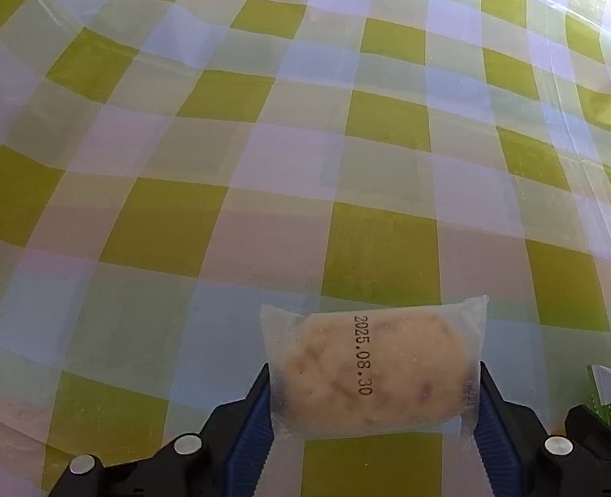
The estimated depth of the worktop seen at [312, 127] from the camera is 0.232m.
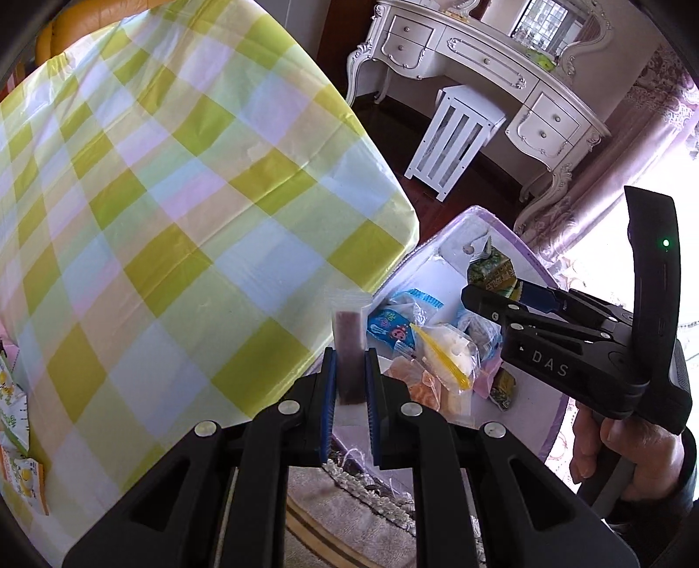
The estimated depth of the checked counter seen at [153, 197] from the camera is 0.177m.
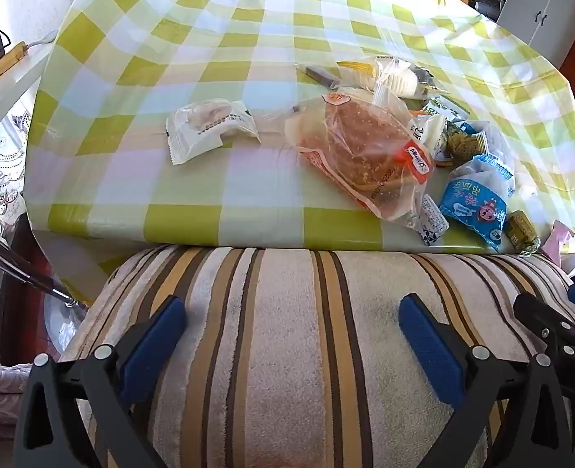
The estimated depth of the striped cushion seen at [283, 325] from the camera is 0.101m.
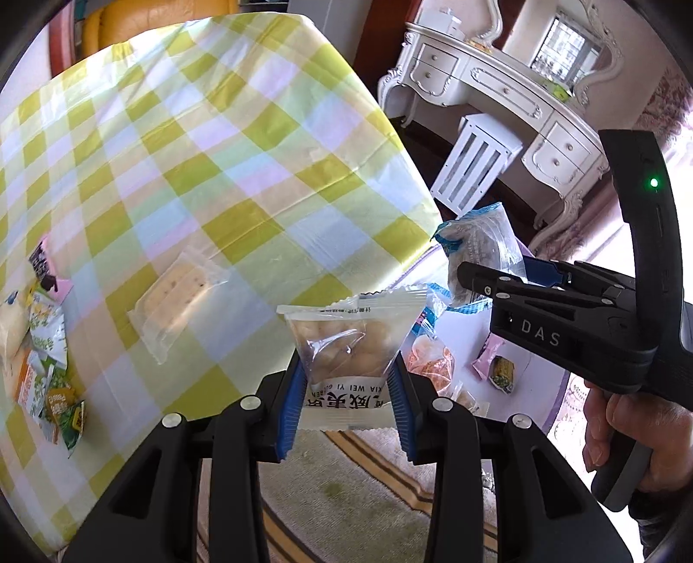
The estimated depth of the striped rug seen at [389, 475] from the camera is 0.117m.
